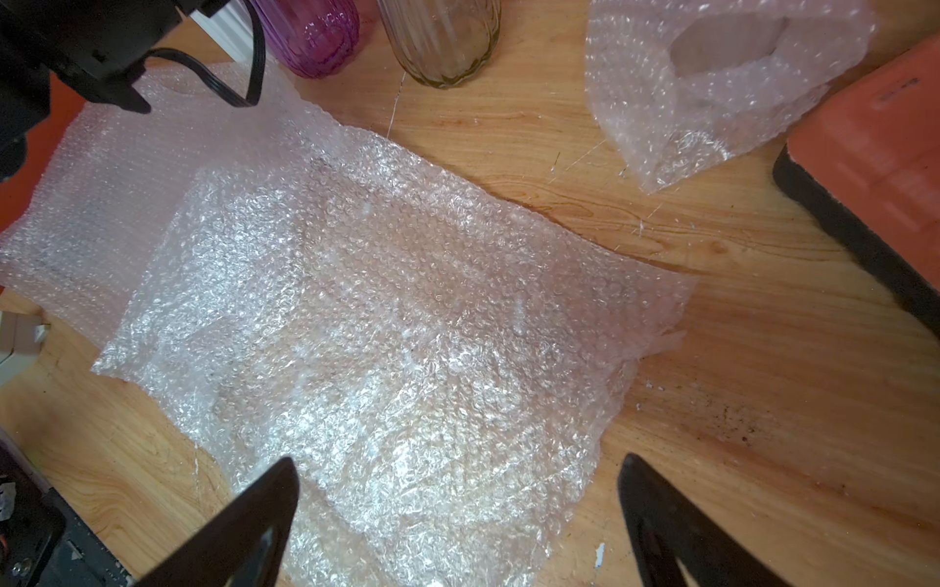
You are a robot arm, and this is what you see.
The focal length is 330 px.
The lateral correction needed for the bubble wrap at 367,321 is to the left.
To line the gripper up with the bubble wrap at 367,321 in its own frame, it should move 3.2in to the left and 2.4in down.
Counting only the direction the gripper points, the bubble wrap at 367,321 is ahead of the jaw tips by 6.8in.
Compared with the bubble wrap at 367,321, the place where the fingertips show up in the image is lower.
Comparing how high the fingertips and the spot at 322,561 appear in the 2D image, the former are higher.
